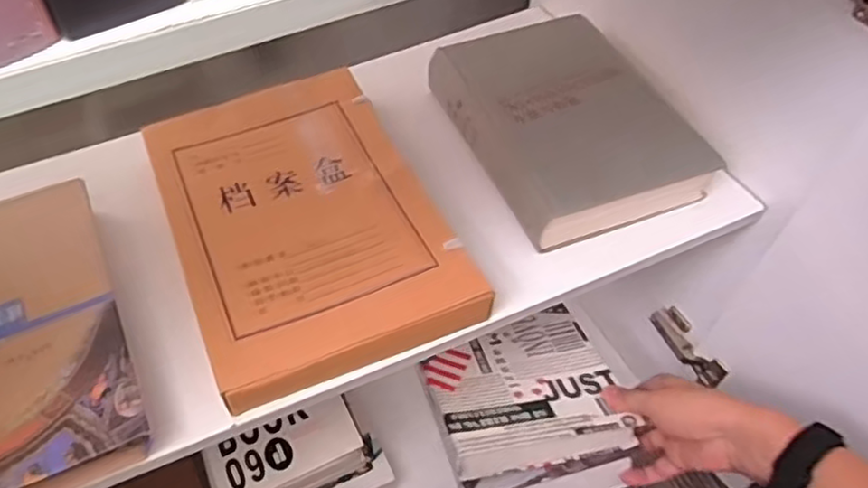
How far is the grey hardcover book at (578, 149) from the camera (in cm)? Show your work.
Endpoints: (429, 62), (724, 167)
True size ≈ 28.9 cm
Size in the image = √((724 − 429)² + (167 − 62)²) = 313 px
Focal length ≈ 660 px
Distance from the camera = focal length × true size ÷ size in the image = 660 × 28.9 ÷ 313 = 60.9 cm
